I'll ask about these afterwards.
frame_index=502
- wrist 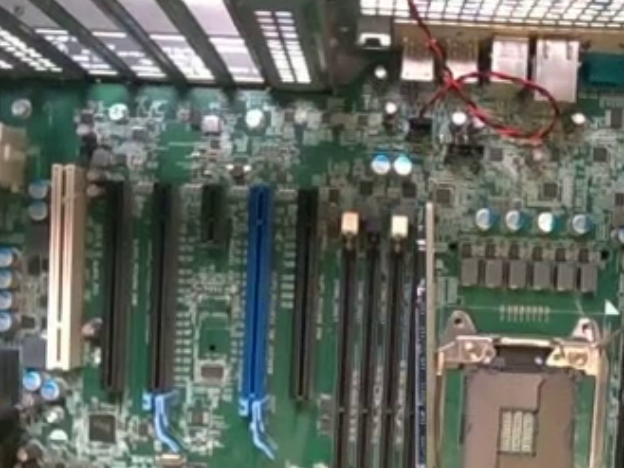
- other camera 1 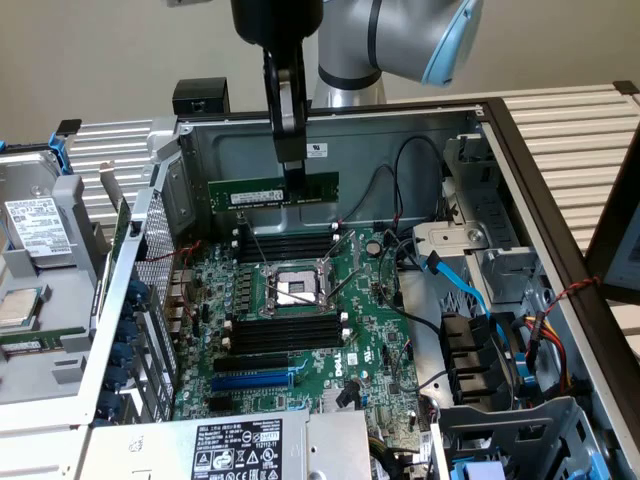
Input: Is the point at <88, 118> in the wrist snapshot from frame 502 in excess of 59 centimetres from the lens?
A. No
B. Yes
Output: A
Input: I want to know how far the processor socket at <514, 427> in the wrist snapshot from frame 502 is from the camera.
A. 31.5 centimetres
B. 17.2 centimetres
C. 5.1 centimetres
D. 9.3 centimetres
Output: A
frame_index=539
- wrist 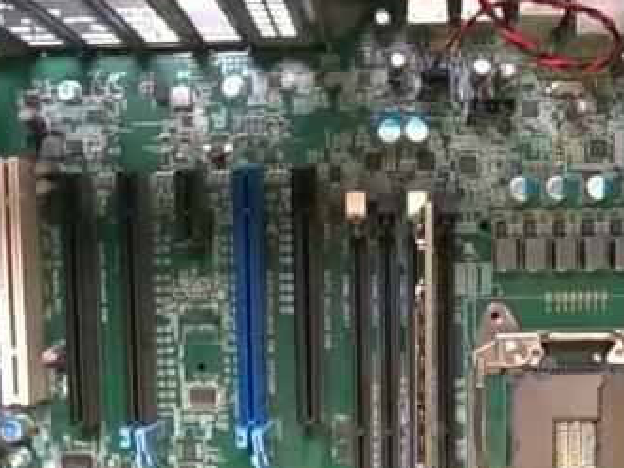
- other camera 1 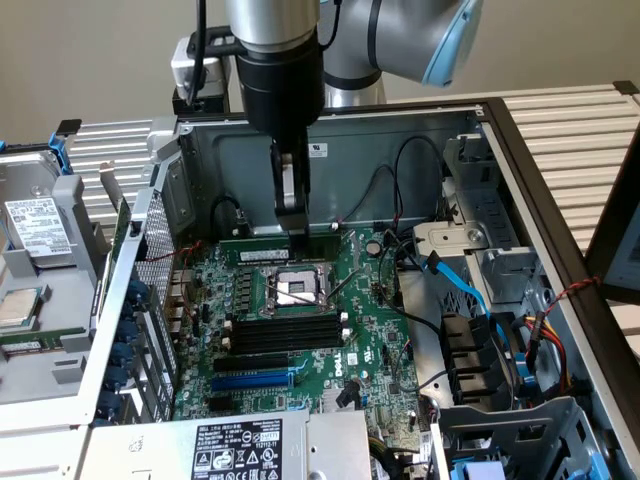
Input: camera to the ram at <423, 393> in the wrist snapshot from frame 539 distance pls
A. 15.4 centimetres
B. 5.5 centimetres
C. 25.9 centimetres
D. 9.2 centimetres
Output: C
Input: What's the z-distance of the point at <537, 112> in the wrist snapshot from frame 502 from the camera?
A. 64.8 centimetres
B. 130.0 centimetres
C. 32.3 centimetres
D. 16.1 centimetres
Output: C
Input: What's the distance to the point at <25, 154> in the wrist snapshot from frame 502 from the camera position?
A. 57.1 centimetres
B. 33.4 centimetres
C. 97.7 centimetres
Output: B
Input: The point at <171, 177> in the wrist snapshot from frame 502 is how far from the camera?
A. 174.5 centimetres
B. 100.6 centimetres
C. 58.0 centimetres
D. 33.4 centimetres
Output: D
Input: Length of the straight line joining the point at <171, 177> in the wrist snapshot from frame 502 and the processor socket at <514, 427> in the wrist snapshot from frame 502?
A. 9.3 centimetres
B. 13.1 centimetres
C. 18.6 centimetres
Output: C
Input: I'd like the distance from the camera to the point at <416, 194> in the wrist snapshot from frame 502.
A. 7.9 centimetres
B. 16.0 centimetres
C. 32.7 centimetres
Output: C
